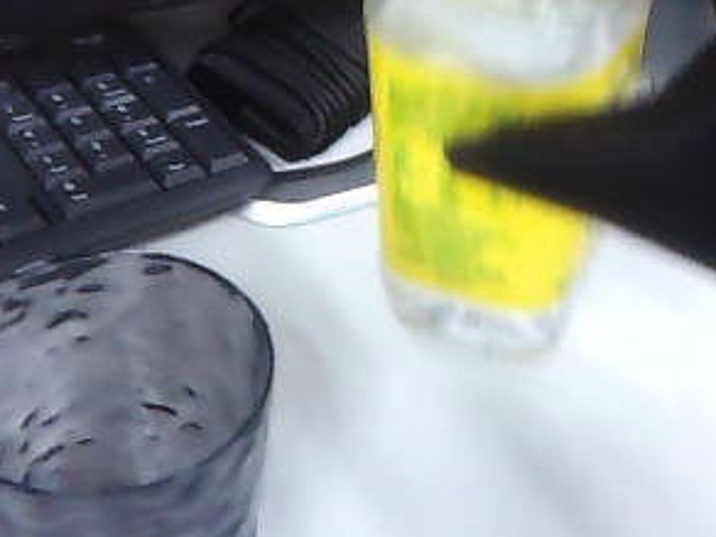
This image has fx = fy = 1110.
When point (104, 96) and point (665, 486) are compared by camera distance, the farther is point (104, 96).
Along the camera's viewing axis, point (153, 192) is 423 millimetres out.
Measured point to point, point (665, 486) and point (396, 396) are 95 millimetres apart.
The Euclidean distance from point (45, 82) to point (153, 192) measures 83 millimetres.
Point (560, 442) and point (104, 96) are 230 millimetres apart.
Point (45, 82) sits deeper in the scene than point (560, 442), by 82 millimetres.
